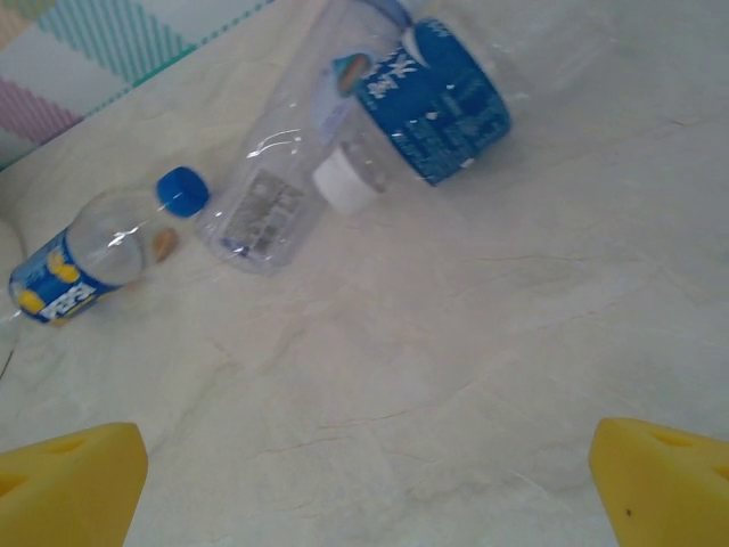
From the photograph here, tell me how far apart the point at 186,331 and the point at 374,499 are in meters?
0.17

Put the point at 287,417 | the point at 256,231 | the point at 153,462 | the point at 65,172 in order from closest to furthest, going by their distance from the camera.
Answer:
the point at 256,231 < the point at 287,417 < the point at 153,462 < the point at 65,172

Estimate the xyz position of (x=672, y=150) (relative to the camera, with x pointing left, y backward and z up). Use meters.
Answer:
(-0.132, -0.187, 0.052)

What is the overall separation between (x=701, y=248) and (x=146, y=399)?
34.0 centimetres

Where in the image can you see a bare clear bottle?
(275, 205)

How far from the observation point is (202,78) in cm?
36.4

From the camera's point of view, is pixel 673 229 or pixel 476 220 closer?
pixel 673 229

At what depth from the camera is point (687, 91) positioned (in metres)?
0.19

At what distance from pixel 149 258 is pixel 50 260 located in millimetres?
63

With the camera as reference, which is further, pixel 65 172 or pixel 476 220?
pixel 65 172

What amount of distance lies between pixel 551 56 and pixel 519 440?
18.5cm

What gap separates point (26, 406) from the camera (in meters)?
0.40

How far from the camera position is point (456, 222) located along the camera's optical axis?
229 mm

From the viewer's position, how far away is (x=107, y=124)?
0.43 metres

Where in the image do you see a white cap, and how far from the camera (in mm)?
(346, 182), 215 mm

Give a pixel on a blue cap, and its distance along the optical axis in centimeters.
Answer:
[182, 192], 28.4 centimeters

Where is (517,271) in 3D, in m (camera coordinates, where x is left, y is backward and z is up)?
(-0.074, -0.209, 0.002)

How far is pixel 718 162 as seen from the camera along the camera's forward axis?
0.584 feet

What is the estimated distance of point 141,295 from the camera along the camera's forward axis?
1.141 feet

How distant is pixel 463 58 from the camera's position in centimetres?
17.6
